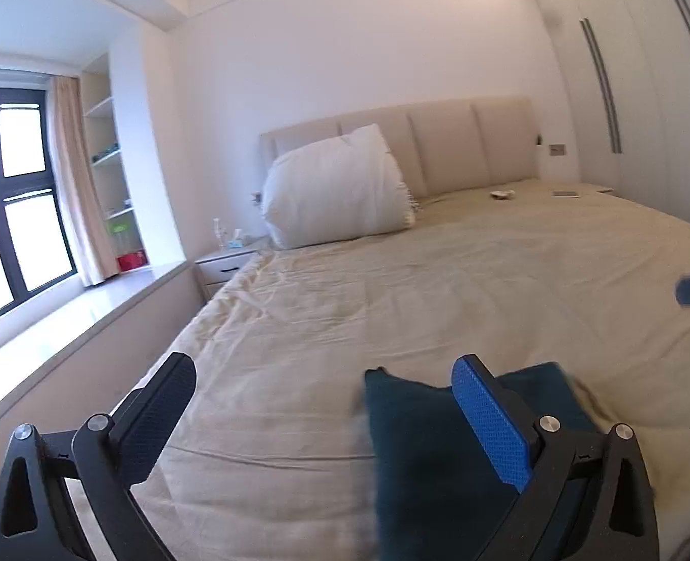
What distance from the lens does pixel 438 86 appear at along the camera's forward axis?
188.2cm

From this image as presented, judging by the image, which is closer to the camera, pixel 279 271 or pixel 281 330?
pixel 281 330

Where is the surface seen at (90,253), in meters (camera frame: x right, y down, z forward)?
(-1.772, -0.180, 1.675)

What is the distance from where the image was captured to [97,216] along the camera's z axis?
174.3cm

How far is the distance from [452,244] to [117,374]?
5.071 feet

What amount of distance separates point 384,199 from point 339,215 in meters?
0.194

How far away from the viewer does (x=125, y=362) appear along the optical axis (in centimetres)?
123.1

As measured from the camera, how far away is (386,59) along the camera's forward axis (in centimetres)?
183.9

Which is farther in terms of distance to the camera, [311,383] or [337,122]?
[337,122]

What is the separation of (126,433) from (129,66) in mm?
2539

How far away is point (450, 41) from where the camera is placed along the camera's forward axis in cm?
175.5

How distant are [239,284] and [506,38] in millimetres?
2625

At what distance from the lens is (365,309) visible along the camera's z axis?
0.654m

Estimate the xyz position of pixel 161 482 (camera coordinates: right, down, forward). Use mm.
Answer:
(-213, 242, 269)

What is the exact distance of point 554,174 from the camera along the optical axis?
2.002 m

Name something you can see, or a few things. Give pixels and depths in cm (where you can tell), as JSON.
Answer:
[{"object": "white pillow", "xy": [333, 193], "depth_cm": 123.1}, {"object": "nightstand", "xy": [227, 264], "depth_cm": 197.7}, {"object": "beige padded headboard", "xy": [459, 138], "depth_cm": 186.5}, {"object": "folded teal knit garment", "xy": [414, 457]}, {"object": "bed", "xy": [434, 285], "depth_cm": 70.1}]

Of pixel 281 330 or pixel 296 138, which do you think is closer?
pixel 281 330

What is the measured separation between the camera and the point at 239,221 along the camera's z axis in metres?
2.222
